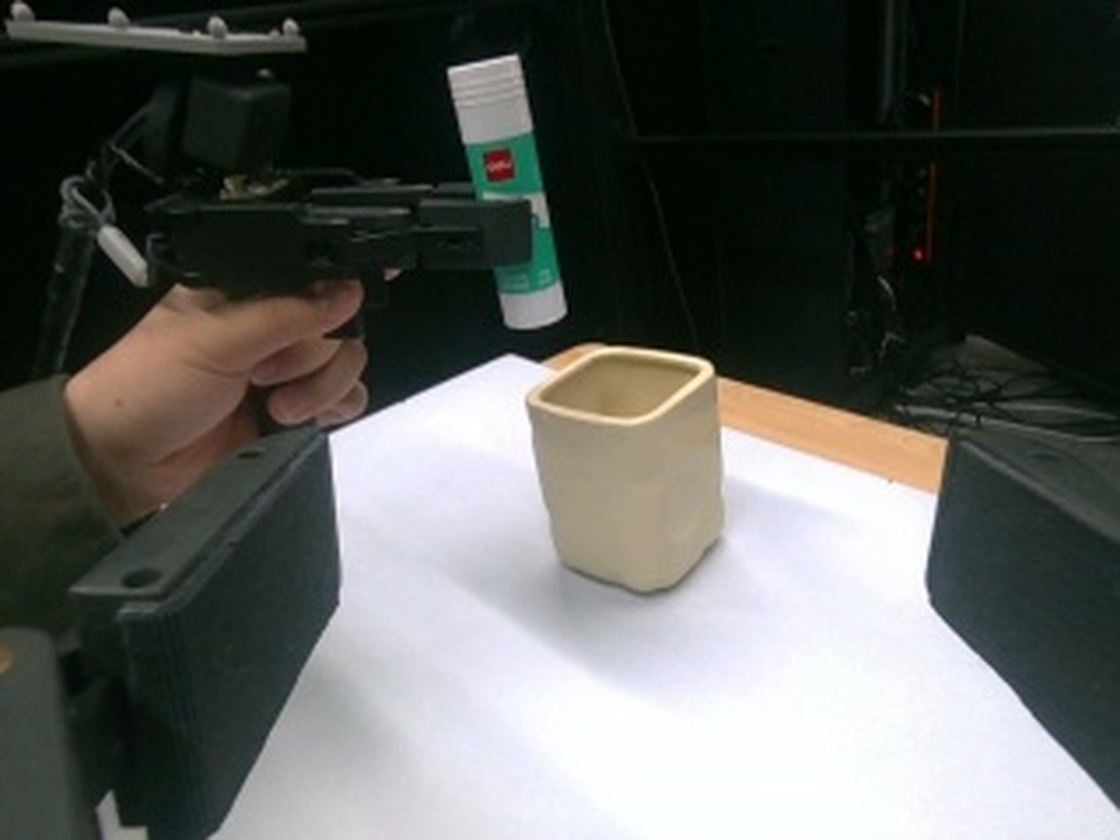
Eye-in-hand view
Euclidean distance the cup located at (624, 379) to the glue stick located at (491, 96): 0.204 m
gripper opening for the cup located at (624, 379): 0.094 m
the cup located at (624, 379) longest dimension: 0.134 m
